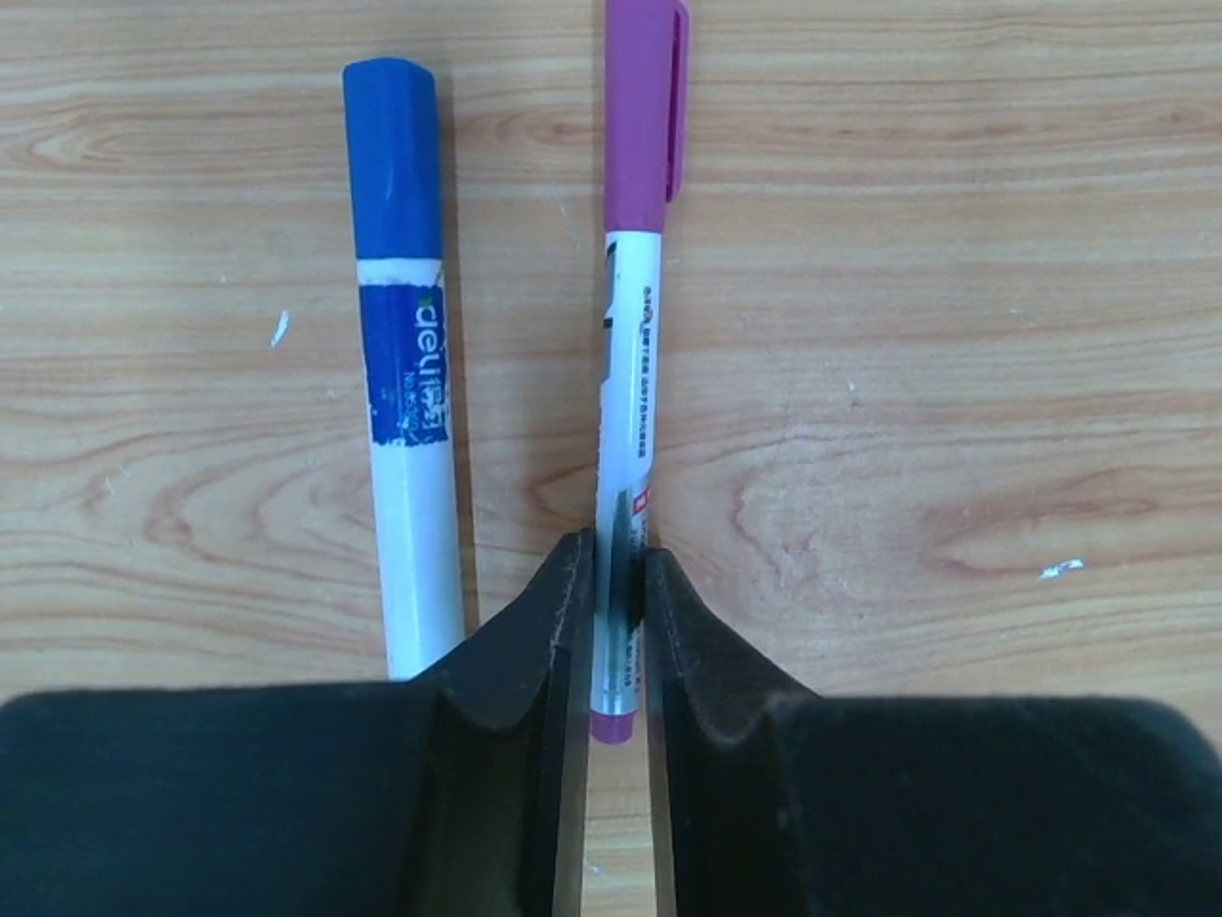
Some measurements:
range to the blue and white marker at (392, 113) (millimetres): 120
